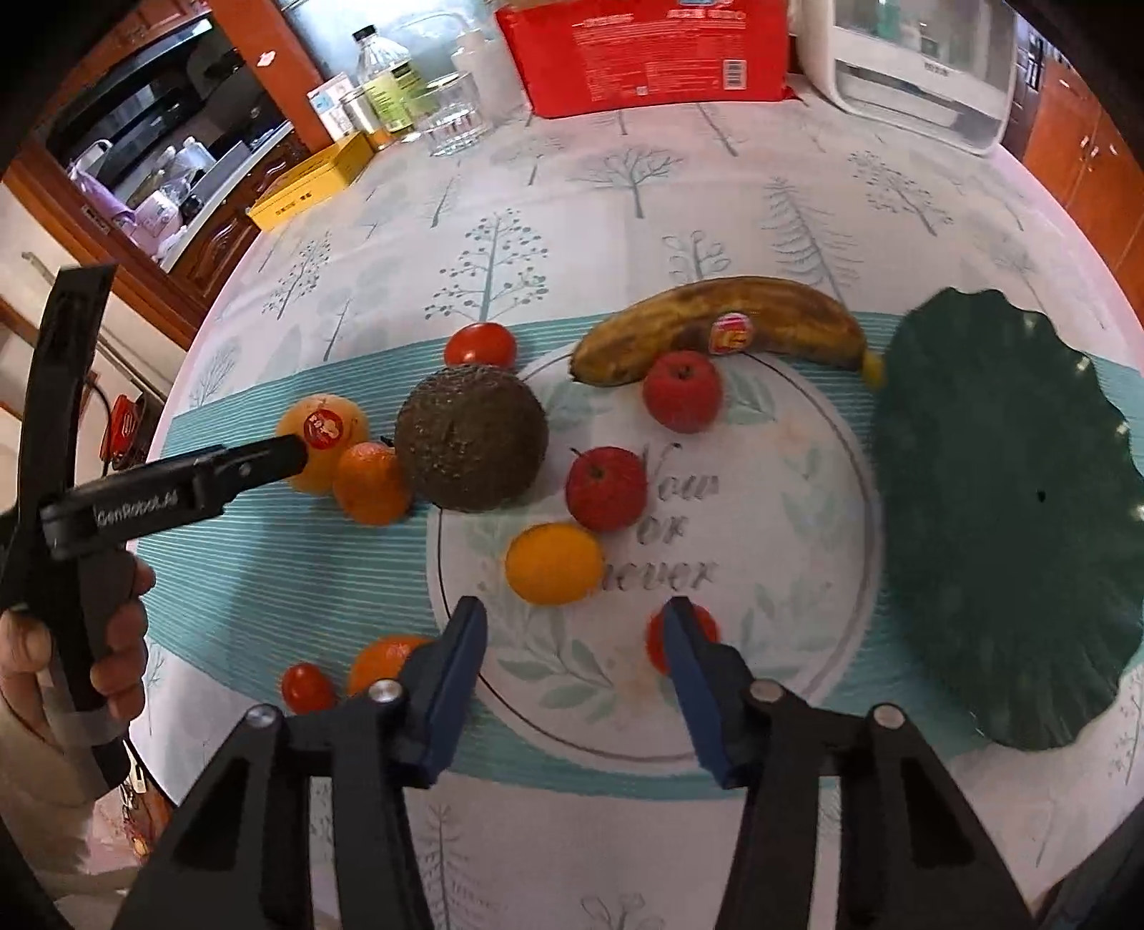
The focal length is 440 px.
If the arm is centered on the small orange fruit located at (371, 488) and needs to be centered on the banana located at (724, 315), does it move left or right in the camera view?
Right
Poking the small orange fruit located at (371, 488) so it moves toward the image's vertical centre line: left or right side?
Left
